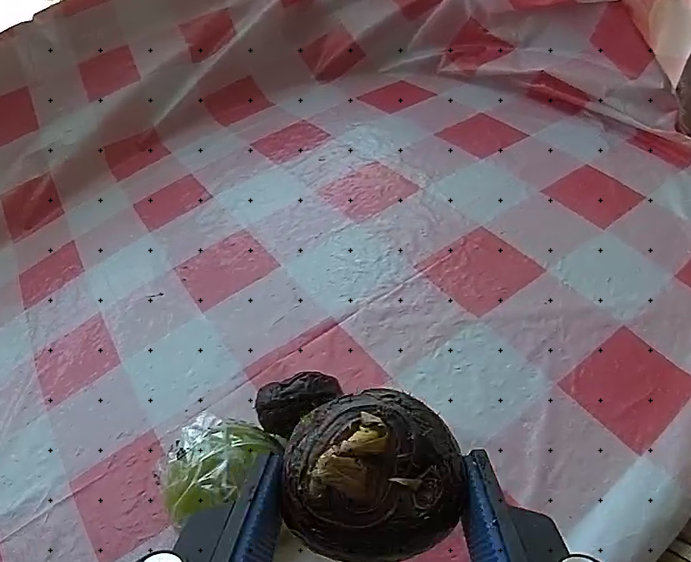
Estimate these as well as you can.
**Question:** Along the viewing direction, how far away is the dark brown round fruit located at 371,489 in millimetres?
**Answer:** I'd estimate 101mm.

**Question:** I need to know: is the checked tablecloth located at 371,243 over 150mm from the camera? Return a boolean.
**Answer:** true

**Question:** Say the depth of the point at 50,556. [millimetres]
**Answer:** About 214mm from the camera.

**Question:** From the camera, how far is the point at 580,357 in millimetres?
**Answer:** Estimated at 251mm.

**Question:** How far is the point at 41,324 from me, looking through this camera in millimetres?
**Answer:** 340mm.

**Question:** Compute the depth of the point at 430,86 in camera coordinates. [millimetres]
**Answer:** Somewhere near 496mm.

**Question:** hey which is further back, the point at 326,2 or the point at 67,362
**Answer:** The point at 326,2, by depth.

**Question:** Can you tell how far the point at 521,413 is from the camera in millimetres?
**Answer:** It's 236mm away.

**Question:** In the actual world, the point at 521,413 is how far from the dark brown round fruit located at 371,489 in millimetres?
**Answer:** Around 156mm, point to point.

